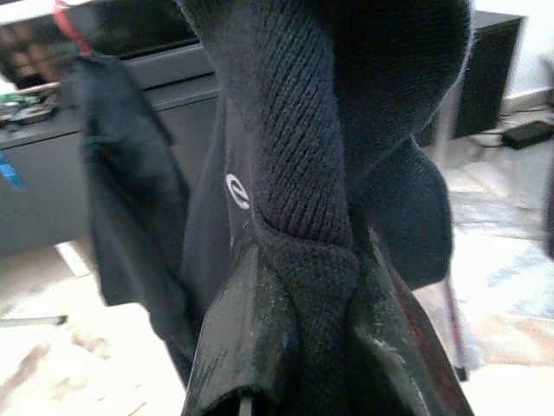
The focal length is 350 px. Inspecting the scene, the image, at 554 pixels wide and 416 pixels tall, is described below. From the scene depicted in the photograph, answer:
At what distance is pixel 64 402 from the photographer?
2.879ft

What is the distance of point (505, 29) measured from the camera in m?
0.928

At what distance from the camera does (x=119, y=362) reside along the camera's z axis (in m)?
0.938

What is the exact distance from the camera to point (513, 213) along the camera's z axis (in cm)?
112.3

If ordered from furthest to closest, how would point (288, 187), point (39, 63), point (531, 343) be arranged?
point (39, 63) > point (531, 343) > point (288, 187)

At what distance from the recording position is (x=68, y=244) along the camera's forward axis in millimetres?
1154

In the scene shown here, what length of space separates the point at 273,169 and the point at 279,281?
1.9 cm

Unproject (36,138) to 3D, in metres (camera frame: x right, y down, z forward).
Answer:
(-0.592, -0.163, 0.848)

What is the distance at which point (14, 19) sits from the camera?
3.015ft

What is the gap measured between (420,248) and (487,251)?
1.075 metres

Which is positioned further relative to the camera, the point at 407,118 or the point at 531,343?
the point at 531,343

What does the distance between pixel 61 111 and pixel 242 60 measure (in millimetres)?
1084

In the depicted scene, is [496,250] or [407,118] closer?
[407,118]

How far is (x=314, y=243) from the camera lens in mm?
59

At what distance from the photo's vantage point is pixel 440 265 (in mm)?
122

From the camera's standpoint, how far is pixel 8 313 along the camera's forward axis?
3.763 feet

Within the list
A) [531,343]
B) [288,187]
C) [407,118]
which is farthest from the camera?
[531,343]

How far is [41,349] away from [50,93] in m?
0.749

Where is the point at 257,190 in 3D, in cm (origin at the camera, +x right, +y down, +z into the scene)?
(-0.4, -0.3, 6.4)

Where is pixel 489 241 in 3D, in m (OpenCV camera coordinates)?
(0.631, 0.108, 1.055)

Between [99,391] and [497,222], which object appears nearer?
[99,391]

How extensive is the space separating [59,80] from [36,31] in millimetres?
130

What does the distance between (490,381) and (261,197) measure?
3.034 feet
